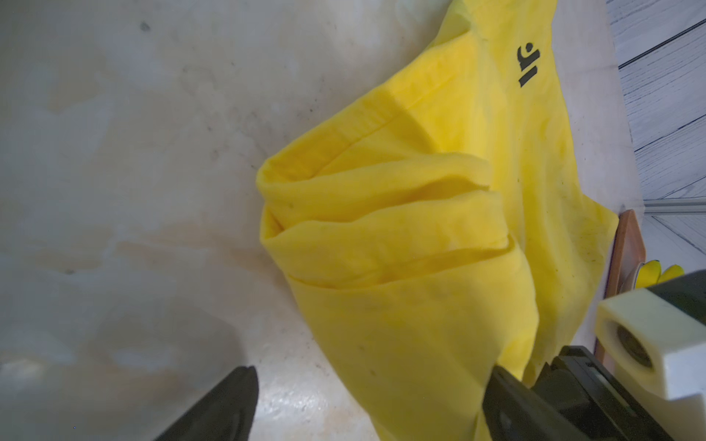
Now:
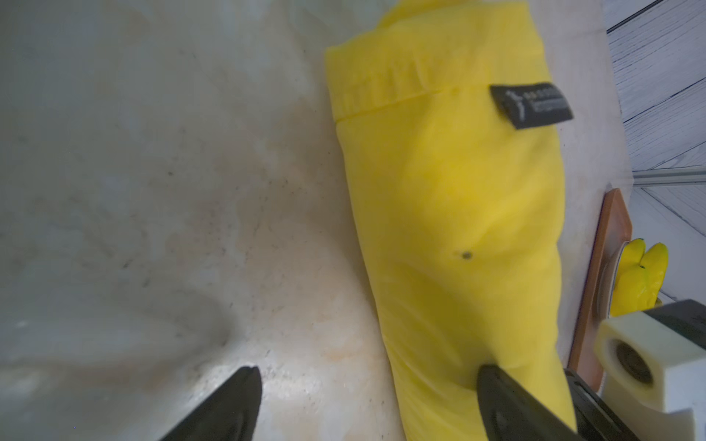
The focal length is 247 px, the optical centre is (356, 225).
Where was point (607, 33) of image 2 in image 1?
[618, 69]
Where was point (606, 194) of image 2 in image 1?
[621, 215]
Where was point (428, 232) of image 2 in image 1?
moved
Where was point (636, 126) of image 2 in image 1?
[646, 156]
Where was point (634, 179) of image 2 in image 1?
[645, 207]
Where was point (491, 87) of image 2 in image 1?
moved
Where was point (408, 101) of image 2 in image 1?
moved
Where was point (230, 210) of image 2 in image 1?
hidden
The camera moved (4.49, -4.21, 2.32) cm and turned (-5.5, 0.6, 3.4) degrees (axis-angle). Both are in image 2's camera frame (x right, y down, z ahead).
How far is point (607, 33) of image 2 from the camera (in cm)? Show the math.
In image 1: (618, 69)
Lens distortion: small, but non-square pixels can throw off triangulation
Depth by eye ≈ 37.9 cm
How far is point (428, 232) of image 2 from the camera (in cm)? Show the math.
In image 1: it moved, so can't triangulate
Depth by eye ≈ 8.3 cm
